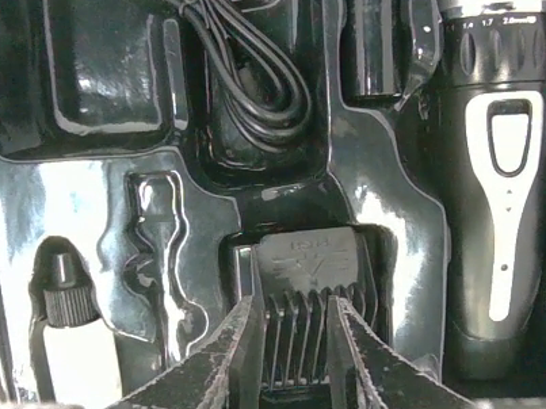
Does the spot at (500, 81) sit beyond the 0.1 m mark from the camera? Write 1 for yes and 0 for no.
1
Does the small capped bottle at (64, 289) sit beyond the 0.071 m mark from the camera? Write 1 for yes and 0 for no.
1
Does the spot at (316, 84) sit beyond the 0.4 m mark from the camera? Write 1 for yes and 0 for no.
0
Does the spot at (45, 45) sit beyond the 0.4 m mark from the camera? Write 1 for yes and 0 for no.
0
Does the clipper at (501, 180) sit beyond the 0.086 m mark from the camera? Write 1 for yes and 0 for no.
1
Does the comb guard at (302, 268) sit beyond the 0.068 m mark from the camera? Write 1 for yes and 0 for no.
1
